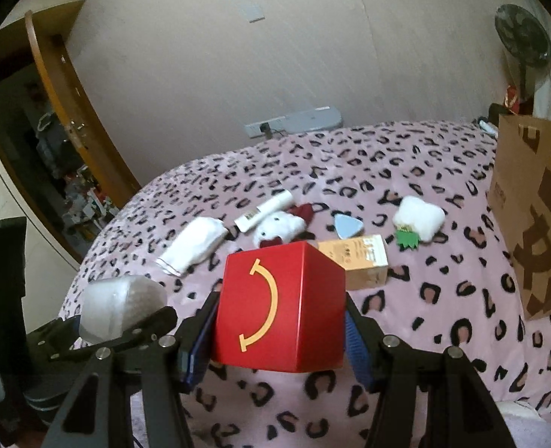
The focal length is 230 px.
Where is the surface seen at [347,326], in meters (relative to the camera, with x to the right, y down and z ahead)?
(0.033, 0.046, 0.094)

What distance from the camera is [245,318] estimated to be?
0.286 ft

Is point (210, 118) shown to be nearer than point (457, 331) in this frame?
No

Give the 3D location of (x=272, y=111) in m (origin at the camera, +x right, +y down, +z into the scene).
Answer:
(-0.020, -0.638, 1.209)

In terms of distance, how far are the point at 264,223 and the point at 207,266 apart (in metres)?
0.120

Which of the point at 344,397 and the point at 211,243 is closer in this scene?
the point at 344,397

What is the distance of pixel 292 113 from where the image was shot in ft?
3.925

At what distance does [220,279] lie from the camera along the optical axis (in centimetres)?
33.3

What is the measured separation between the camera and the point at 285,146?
61.8 centimetres

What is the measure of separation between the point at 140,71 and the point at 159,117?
373mm

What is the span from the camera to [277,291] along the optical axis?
8.6 cm

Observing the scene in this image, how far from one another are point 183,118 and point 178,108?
0.256ft

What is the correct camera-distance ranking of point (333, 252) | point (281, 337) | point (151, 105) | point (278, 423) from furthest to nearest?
point (151, 105)
point (333, 252)
point (278, 423)
point (281, 337)

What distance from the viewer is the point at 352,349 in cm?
8.4

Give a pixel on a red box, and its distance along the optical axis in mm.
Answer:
[283,309], 82 mm

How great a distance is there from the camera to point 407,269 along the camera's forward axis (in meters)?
0.254

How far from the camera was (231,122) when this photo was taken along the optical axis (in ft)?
4.257

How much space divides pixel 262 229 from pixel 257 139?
45.57 inches
